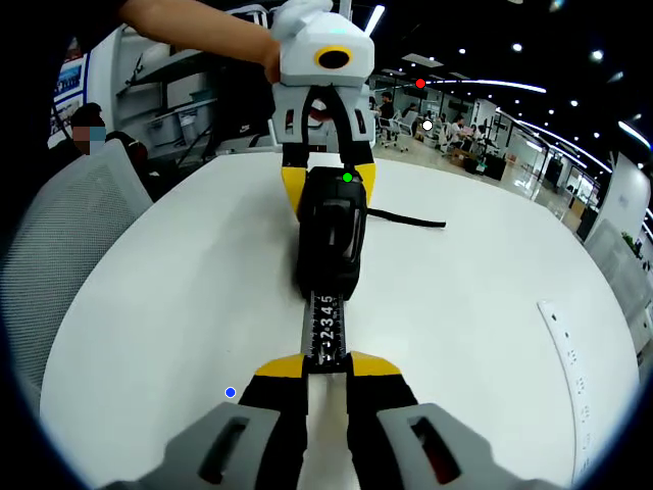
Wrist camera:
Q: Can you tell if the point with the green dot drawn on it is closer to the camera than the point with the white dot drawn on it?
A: Yes
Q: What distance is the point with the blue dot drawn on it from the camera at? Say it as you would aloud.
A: Four inches
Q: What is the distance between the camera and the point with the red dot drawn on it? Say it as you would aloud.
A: One hundred fifty-seven inches
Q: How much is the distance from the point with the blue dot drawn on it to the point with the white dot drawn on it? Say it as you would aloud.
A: Two hundred twenty-nine inches
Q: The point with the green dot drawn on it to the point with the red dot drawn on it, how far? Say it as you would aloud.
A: Two hundred forty-eight inches
